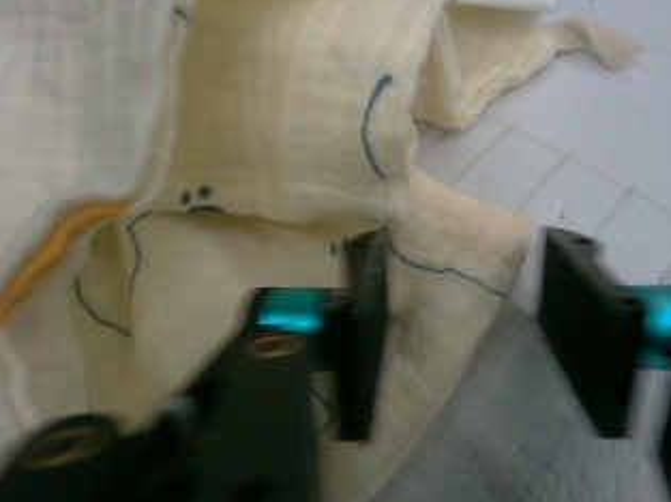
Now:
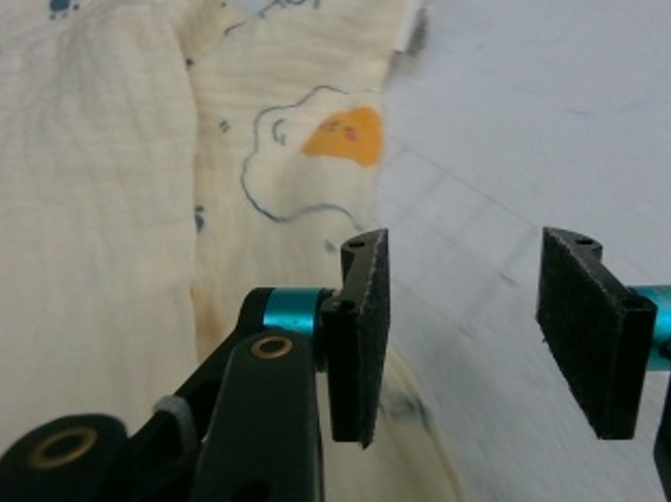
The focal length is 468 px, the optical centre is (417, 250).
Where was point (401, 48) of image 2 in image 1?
[498, 10]
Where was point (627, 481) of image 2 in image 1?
out of view
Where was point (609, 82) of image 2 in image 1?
out of view
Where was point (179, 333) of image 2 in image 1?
hidden
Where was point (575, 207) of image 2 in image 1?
out of view
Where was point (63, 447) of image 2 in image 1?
on the gripper
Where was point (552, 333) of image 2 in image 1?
on the gripper
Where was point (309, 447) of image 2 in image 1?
on the gripper
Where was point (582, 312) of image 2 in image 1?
on the gripper
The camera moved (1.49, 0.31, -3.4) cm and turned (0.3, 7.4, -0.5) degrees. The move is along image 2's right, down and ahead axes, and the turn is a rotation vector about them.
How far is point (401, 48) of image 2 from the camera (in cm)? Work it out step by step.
Same point in image 1: (498, 10)
Lens distortion: small
With the camera's turn undone = (498, 10) rotated by (-0.3, -7.4, 0.5) degrees = (439, 17)
Shift in x = 439 − 401 = 38 px
Pixels from centre = 439 − 417 = 22 px
Depth = (focal length × move right − pixels from centre × move ahead) ÷ shift = (468 × 1.49 − 22 × (-3.4)) ÷ 38 = (697.32 − (-74.8)) ÷ 38 = 772.12 ÷ 38 = 20.3 cm
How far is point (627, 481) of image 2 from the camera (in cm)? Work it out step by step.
Same point in image 1: out of view, so can't triangulate
Estimated depth ≈ 12.2 cm
